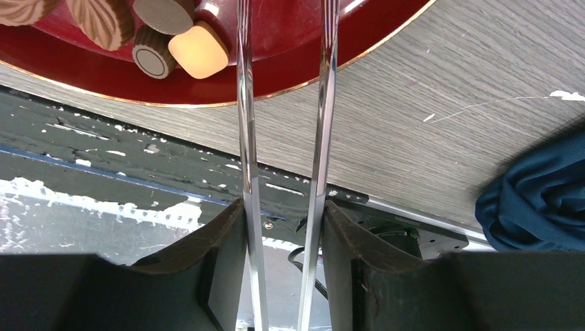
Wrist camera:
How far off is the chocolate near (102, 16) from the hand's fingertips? 4.9 inches.
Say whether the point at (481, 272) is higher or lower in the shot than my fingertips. Lower.
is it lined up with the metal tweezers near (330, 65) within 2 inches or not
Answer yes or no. No.
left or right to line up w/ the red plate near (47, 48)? Left.
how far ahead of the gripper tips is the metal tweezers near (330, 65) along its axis 0.6 inches.
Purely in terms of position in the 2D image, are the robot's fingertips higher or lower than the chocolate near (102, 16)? Lower.
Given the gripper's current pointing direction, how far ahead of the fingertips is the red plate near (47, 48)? 2.7 inches.
